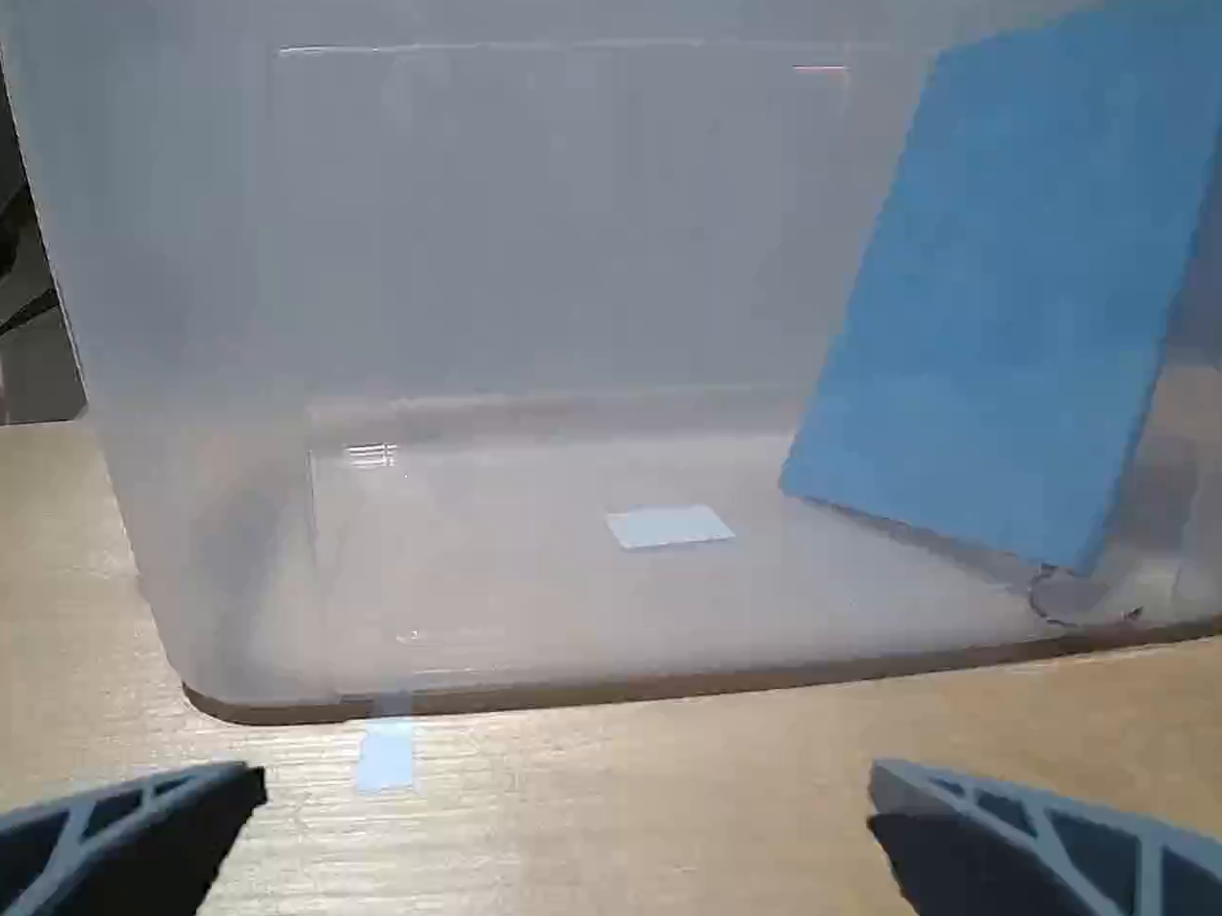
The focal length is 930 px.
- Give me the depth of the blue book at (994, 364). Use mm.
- 232 mm
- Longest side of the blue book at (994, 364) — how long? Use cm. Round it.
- 14 cm
